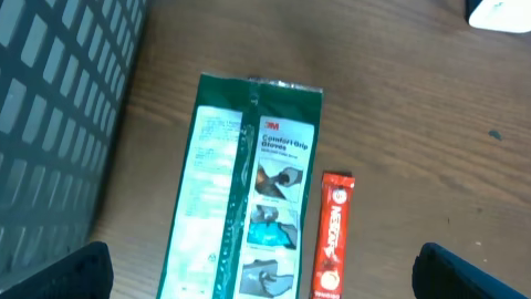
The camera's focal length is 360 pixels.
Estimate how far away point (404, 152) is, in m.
0.399
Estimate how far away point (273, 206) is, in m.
0.362
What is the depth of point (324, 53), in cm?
42.4
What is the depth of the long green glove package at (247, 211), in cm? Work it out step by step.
True span ≈ 13.1 cm
Endpoints: (176, 203), (304, 218)
Apparent span = √((304 − 176)² + (218 − 203)²) = 129 px
Distance from the camera = focal length × true span / apparent span = 360 × 13.1 / 129 = 36.6 cm
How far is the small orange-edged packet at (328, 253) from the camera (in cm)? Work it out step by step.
True span ≈ 2.9 cm
Endpoints: (316, 252), (344, 255)
Apparent span = √((344 − 316)² + (255 − 252)²) = 28 px
Distance from the camera = focal length × true span / apparent span = 360 × 2.9 / 28 = 37.3 cm
